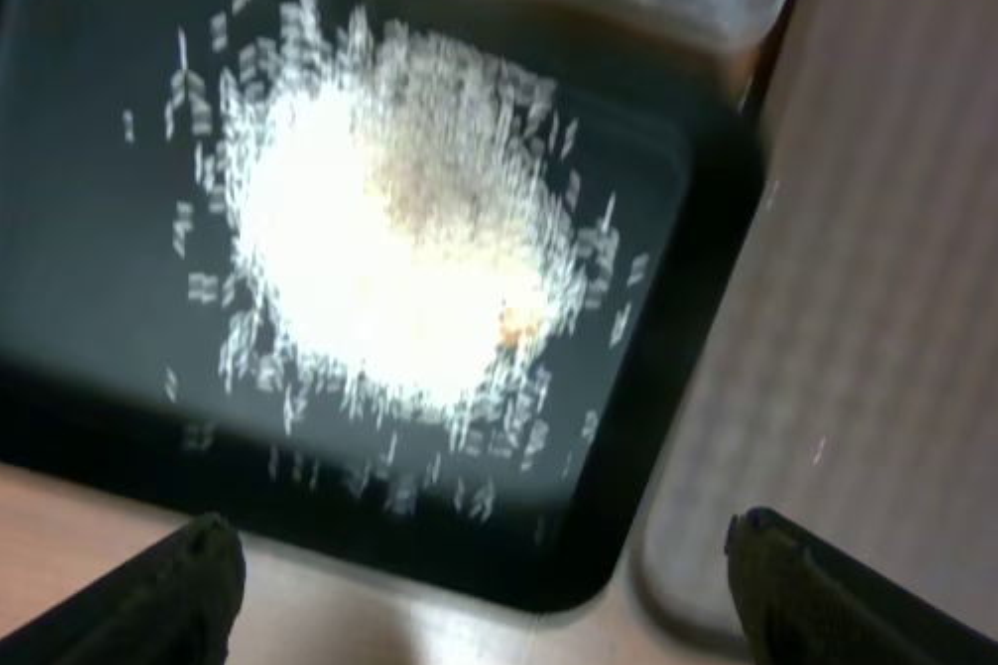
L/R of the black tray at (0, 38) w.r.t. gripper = Left.
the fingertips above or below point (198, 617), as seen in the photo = Above.
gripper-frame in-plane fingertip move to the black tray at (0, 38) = 165 millimetres to the left and 62 millimetres up.
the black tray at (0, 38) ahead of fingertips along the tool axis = 169 millimetres.
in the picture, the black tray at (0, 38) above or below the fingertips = Above.
